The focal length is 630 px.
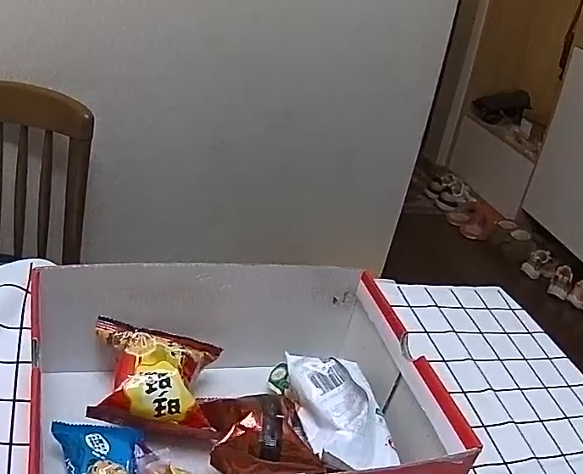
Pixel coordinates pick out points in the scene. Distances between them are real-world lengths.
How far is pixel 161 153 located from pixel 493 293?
0.760 metres

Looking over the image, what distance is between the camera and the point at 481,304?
0.764m

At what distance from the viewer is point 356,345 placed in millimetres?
551

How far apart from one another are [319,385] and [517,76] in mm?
3102

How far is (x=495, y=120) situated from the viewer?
121.17 inches

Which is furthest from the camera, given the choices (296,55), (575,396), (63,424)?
(296,55)

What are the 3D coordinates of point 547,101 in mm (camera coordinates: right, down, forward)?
(1297, -708, 2974)

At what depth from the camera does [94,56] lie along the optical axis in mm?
1137

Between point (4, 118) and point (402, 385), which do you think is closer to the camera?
point (402, 385)

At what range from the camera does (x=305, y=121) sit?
136.5 centimetres

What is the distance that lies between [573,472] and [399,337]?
24.0 centimetres

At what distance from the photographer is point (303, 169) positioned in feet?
4.662

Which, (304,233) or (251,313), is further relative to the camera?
(304,233)

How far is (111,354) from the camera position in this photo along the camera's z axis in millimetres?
507

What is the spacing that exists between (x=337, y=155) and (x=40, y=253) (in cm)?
68.2

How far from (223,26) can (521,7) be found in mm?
2362

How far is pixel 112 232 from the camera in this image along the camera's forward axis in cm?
133.5

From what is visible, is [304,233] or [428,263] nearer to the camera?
[304,233]

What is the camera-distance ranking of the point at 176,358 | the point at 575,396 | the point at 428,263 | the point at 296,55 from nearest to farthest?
the point at 176,358 → the point at 575,396 → the point at 296,55 → the point at 428,263

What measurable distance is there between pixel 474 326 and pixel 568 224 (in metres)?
2.066

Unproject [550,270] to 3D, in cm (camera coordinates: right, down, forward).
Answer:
(111.4, 11.0, 256.5)

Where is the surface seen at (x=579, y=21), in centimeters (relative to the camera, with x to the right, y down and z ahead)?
(124.9, -95.1, 242.8)

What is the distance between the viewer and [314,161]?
1422 millimetres
